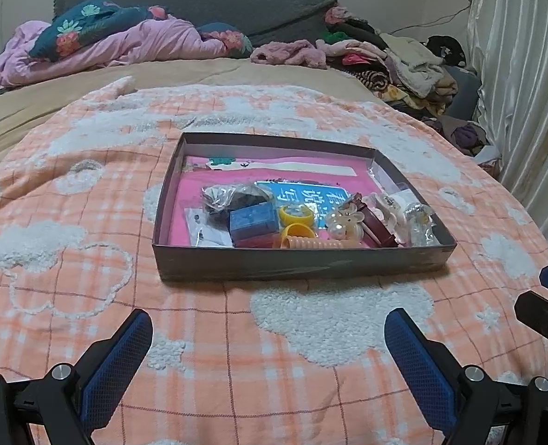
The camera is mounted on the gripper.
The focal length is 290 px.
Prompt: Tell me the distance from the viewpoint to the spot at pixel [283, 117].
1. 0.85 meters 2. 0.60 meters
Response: 2

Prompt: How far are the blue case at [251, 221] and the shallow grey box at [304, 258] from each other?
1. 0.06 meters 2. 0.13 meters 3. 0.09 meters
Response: 1

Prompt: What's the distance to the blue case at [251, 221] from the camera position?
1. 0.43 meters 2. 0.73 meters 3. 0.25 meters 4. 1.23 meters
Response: 3

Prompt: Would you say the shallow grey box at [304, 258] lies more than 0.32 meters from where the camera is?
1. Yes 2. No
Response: 2

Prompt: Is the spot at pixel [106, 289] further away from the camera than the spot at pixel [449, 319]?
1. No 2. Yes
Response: 1

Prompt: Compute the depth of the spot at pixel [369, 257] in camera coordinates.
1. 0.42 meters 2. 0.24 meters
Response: 2

